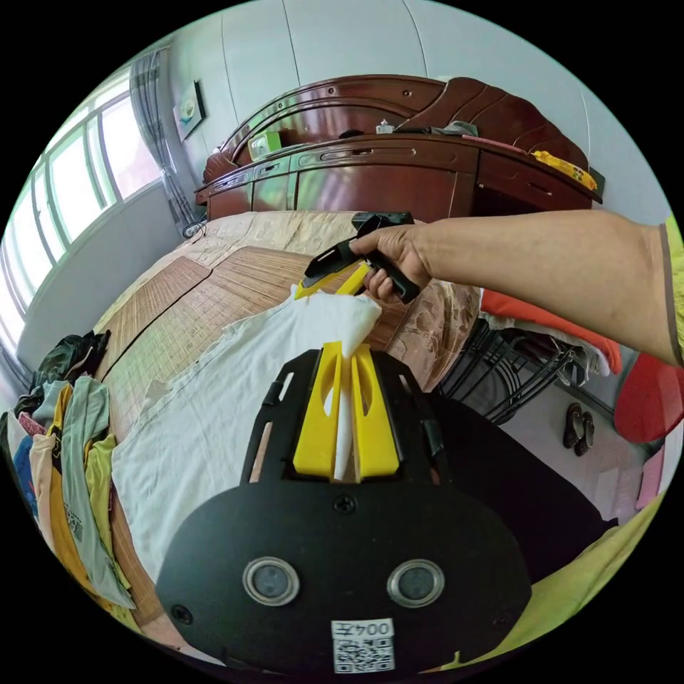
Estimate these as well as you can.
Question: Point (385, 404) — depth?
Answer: 3.3 inches

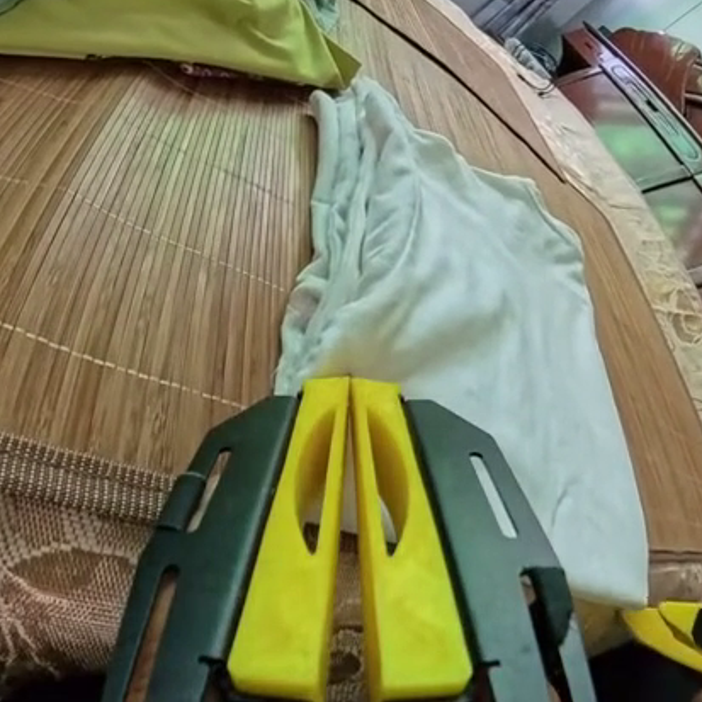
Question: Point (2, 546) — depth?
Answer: 5.7 inches

